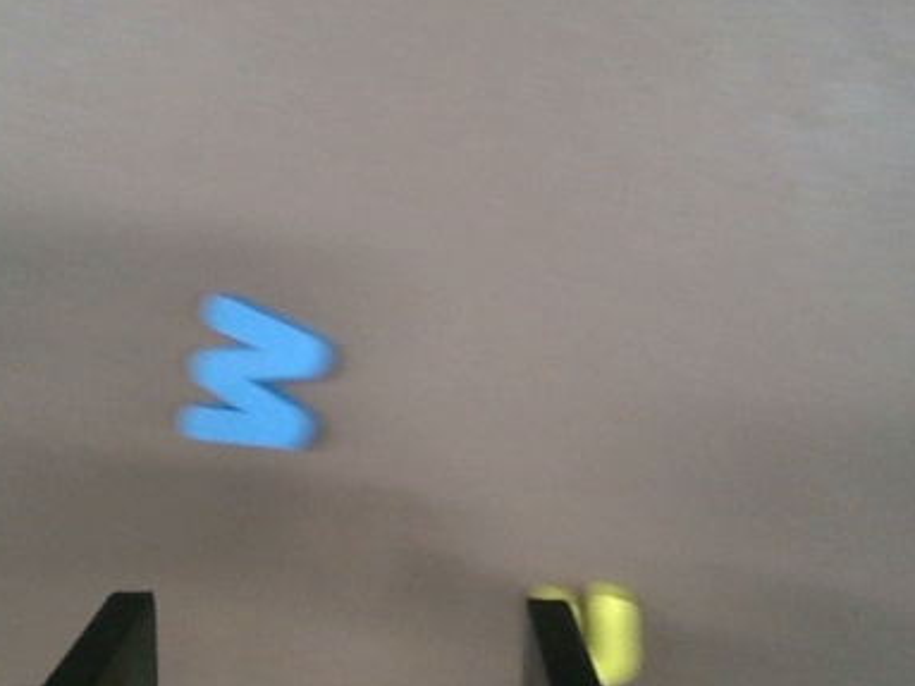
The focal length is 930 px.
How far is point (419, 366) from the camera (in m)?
0.236
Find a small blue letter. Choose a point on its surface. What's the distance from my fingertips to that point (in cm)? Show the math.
Where the fingertips would meet: pixel (338, 666), depth ≈ 16.4 cm
Small blue letter: pixel (259, 414), depth ≈ 23.6 cm
Forward = object depth − fingertip depth = 23.6 − 16.4 = 7.2 cm
Right of the fingertips ≈ -2.5 cm
Down from the fingertips ≈ -3.7 cm
Straight-line distance = √(forward² + right² + down²) = √(7.2² + (-2.5)² + (-3.7)²) = 8.5 cm
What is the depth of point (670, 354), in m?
0.230
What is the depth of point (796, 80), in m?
0.217
